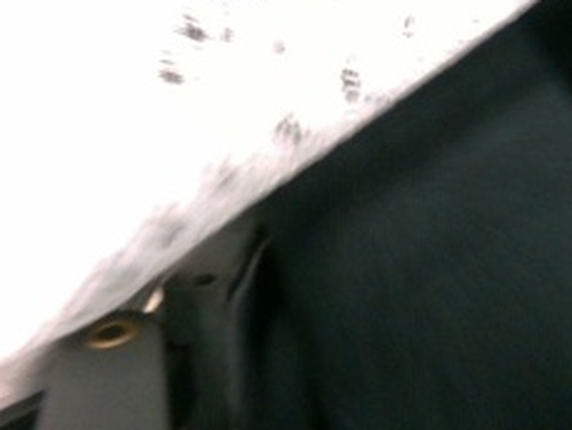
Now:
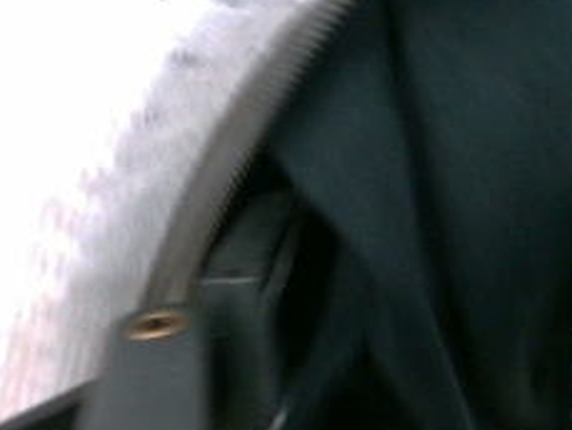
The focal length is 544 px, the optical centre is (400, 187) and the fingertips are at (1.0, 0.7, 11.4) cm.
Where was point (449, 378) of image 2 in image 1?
[377, 416]
